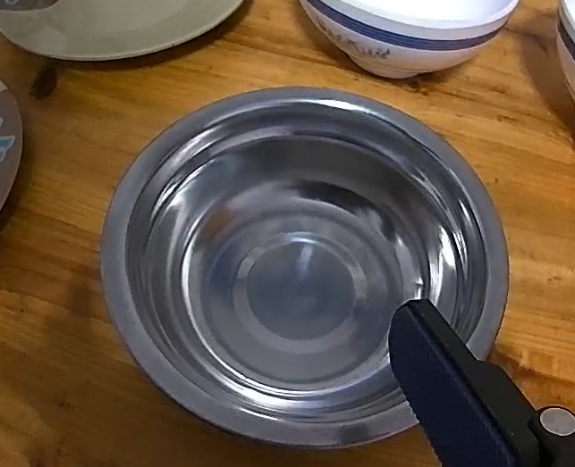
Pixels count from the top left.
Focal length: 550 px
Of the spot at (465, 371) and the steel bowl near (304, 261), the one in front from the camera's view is the spot at (465, 371).
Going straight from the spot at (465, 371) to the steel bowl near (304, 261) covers 120mm.
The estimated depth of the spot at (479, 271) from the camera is 174mm.
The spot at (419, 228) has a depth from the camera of 200mm.
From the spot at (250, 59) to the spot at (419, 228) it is 127mm.
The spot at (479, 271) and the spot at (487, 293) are 10mm apart.
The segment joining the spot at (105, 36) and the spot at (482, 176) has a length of 195mm.
